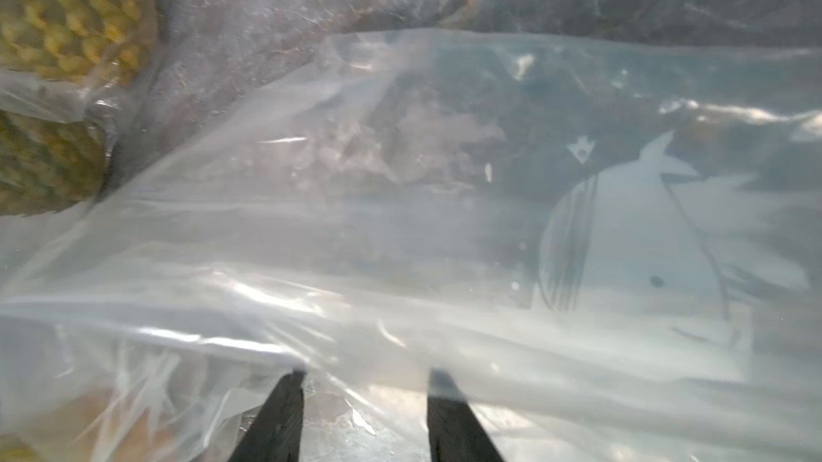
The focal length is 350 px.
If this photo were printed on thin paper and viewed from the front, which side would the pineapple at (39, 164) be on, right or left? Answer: left
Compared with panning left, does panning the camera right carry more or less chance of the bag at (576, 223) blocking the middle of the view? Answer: more
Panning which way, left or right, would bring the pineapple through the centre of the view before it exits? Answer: left
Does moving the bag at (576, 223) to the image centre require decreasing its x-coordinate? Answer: yes
